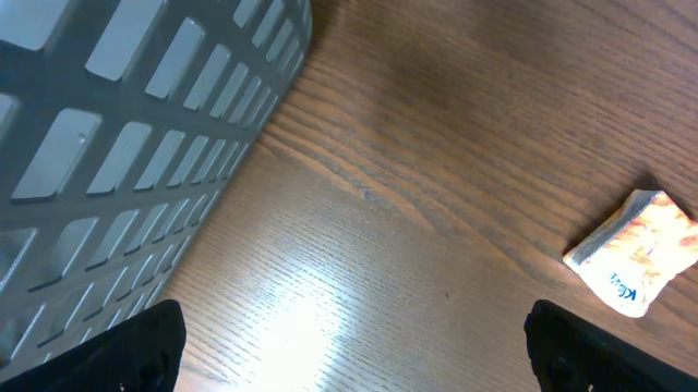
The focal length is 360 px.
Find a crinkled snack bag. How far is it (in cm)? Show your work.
Pixel: (640, 248)
Edge pixels: (596, 293), (680, 209)
Size in the image = √((680 − 596)² + (293 − 209)²) = 119 px
True size ≈ 7.6 cm
Depth = focal length × true size / size in the image = 360 × 7.6 / 119 = 23.0 cm
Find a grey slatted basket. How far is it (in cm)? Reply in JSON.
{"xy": [146, 82], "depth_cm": 11.5}
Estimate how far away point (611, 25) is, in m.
0.256
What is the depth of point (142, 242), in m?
0.191
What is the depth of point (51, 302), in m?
0.141
